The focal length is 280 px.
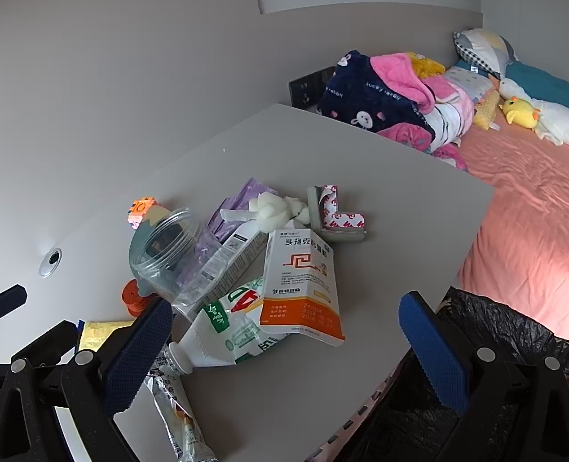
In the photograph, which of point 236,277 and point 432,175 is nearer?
point 236,277

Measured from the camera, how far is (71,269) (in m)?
0.341

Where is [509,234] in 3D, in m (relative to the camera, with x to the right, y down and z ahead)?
(0.639, 0.018, 0.595)

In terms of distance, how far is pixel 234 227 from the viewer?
0.313 meters

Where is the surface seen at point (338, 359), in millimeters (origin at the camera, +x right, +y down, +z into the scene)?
(48, 114, 223)

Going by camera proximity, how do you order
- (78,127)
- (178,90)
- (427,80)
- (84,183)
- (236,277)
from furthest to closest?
(427,80) → (178,90) → (84,183) → (78,127) → (236,277)

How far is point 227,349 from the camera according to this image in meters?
0.216

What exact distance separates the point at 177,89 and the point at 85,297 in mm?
375

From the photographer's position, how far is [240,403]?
0.207 meters

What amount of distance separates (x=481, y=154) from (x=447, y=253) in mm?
794

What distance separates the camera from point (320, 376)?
21.5cm

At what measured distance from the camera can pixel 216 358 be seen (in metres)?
0.209

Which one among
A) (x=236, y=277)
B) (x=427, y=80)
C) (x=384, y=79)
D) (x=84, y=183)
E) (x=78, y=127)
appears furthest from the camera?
(x=427, y=80)

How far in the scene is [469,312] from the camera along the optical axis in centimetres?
31.5

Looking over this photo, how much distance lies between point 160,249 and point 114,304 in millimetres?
121

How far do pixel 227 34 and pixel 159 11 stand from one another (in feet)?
0.486

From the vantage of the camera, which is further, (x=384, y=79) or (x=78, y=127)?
(x=384, y=79)

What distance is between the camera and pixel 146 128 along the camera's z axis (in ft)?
1.386

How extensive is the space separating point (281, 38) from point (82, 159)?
18.66 inches

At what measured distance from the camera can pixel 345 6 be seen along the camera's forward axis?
55.1 centimetres

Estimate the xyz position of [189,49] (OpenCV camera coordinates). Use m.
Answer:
(-0.169, -0.321, 0.391)

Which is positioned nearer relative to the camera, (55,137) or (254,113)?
(55,137)

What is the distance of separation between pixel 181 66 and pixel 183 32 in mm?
65
